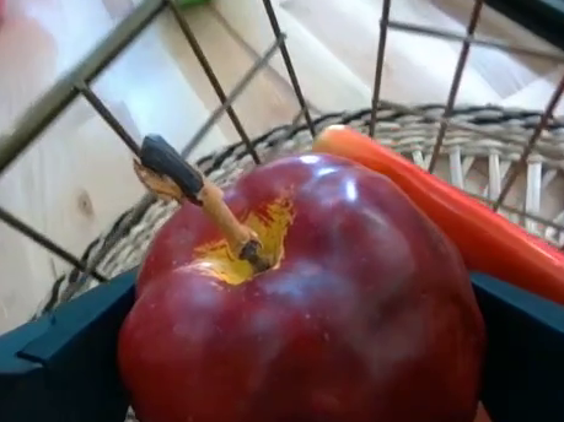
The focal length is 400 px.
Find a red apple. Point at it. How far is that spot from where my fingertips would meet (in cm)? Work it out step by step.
Where the fingertips would meet: at (310, 286), depth ≈ 10.9 cm
Red apple: at (297, 318), depth ≈ 6.3 cm
Ahead = object depth − fingertip depth = 6.3 − 10.9 = -4.6 cm
Right of the fingertips ≈ -0.6 cm
Down from the fingertips ≈ -0.3 cm
Distance = √(ahead² + right² + down²) = √((-4.6)² + (-0.6)² + (-0.3)²) = 4.6 cm
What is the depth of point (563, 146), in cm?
18.8
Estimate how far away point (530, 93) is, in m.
0.216
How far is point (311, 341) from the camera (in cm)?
6.2
